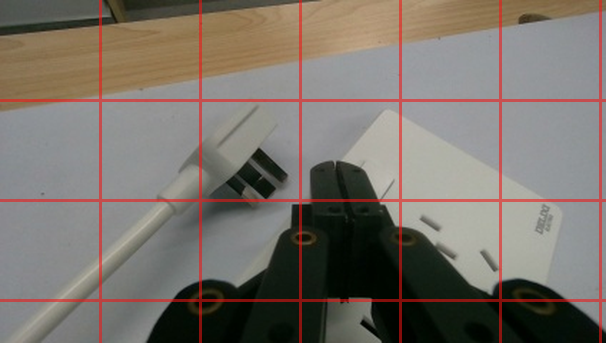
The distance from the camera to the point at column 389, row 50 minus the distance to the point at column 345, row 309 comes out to 5 inches.
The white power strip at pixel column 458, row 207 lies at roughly 5 inches from the camera.
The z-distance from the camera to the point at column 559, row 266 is 5 inches.
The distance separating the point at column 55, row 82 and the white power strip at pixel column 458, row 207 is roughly 10 inches.
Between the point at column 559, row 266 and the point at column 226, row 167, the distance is 6 inches.
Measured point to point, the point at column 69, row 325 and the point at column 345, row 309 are 4 inches apart.
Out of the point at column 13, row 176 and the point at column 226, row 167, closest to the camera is the point at column 226, row 167.
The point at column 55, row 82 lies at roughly 8 inches from the camera.
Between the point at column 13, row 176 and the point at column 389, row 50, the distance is 9 inches.
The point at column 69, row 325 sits 4 inches from the camera.
